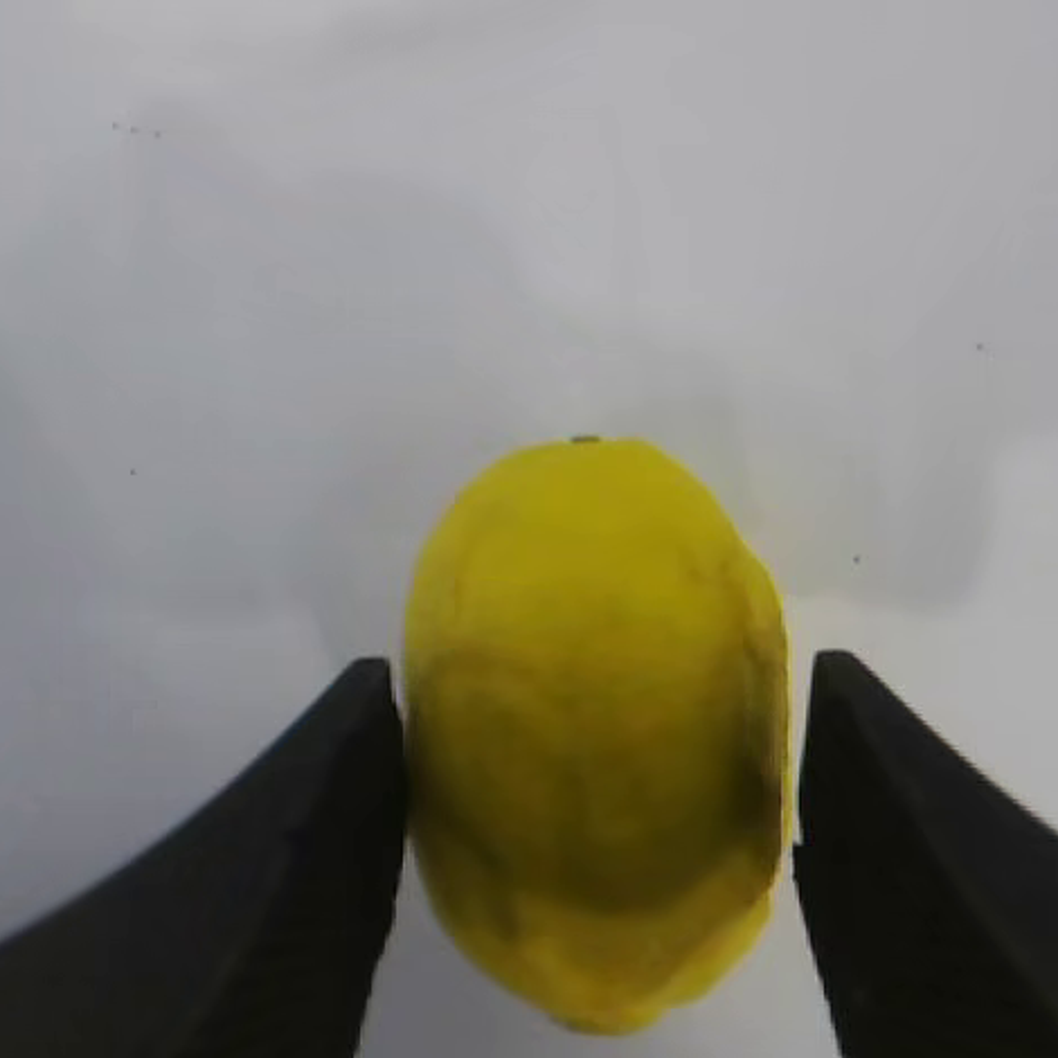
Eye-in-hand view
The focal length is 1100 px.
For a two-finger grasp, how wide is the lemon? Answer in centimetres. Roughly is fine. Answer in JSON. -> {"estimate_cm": 4}
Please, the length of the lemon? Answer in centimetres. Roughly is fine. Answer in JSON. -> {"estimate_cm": 6}
